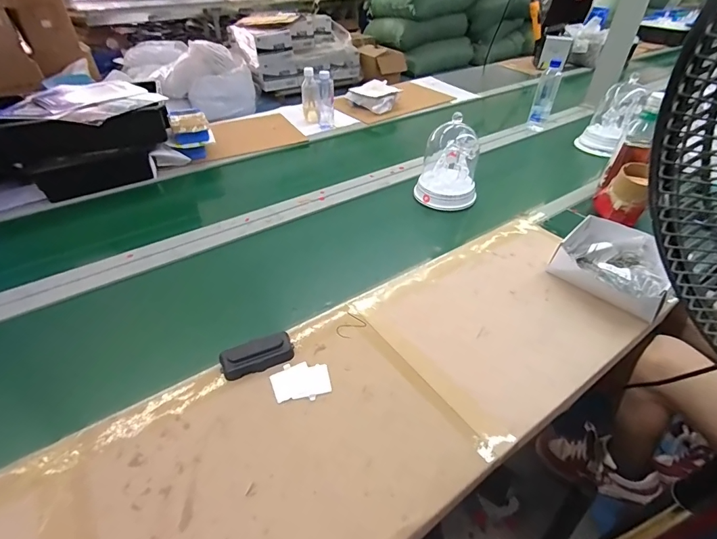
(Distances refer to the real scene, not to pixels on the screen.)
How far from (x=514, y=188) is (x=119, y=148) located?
3.619 ft

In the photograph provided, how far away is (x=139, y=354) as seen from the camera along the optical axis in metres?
0.659

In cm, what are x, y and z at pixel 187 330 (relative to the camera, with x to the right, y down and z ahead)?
(-31.6, 11.1, 70.5)

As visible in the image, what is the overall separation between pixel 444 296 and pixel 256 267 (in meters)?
0.374

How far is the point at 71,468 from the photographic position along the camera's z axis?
1.524 ft

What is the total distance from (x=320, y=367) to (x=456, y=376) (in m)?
0.207

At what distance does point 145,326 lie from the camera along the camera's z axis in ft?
2.187

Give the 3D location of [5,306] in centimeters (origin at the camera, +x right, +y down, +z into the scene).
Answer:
(-61.9, 6.5, 67.2)

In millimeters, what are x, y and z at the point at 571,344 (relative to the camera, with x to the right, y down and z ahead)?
(339, 119, 611)

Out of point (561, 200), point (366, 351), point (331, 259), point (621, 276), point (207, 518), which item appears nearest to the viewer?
point (207, 518)

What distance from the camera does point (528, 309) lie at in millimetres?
675

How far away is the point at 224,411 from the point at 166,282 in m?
0.295

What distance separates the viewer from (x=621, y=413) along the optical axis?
794 millimetres

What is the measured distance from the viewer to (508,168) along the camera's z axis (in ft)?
3.925

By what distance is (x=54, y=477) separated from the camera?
0.458 meters

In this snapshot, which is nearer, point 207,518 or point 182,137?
point 207,518

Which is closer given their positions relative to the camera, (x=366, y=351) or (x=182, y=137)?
(x=366, y=351)

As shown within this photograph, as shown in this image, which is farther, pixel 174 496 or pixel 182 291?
pixel 182 291

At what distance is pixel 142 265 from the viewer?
30.89 inches

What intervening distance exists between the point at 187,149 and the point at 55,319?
2.066 feet

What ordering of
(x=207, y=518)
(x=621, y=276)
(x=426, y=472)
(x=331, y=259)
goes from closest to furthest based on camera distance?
(x=207, y=518) → (x=426, y=472) → (x=621, y=276) → (x=331, y=259)

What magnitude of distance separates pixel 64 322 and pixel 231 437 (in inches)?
14.98

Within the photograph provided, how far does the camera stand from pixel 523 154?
127.6 cm
